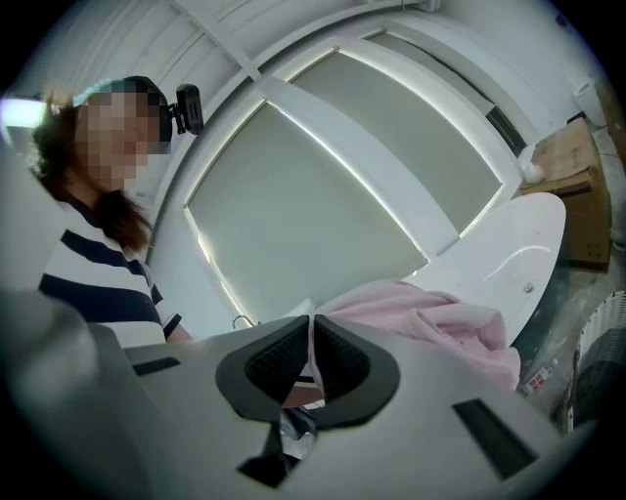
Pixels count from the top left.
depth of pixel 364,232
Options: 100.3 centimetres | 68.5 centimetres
100.3 centimetres

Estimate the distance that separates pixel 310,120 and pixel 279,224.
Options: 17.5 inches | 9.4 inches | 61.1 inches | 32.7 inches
32.7 inches

